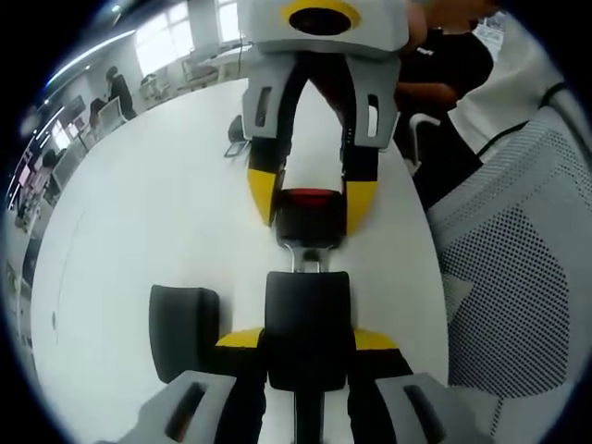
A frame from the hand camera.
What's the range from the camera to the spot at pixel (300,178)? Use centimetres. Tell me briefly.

Depth: 18.7 centimetres.

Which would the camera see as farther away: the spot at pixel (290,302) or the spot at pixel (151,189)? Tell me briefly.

Farther: the spot at pixel (151,189)

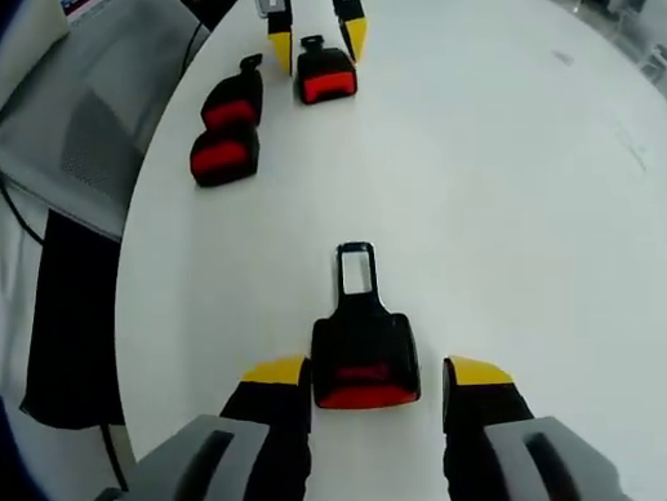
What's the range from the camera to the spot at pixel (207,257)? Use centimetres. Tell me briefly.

Depth: 17.4 centimetres.

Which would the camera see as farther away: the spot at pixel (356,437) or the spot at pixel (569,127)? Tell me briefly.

Farther: the spot at pixel (569,127)

